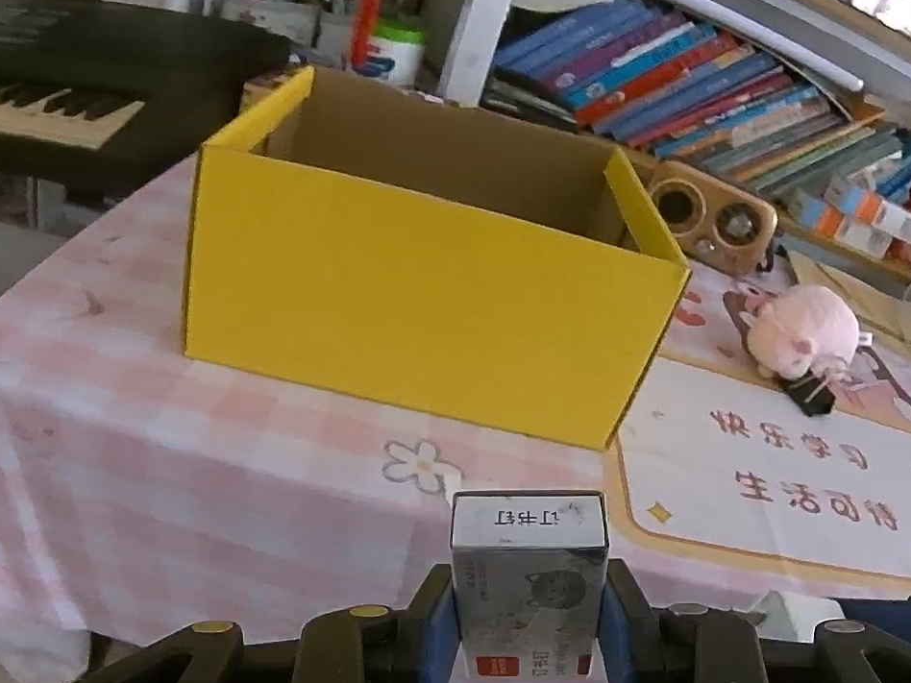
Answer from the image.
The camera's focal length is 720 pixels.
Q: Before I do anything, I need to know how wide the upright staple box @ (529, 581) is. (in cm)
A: about 2.6 centimetres
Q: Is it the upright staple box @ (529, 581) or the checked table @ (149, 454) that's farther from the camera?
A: the checked table
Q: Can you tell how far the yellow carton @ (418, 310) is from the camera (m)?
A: about 0.334 metres
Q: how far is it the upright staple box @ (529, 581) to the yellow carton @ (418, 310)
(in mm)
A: about 233 millimetres
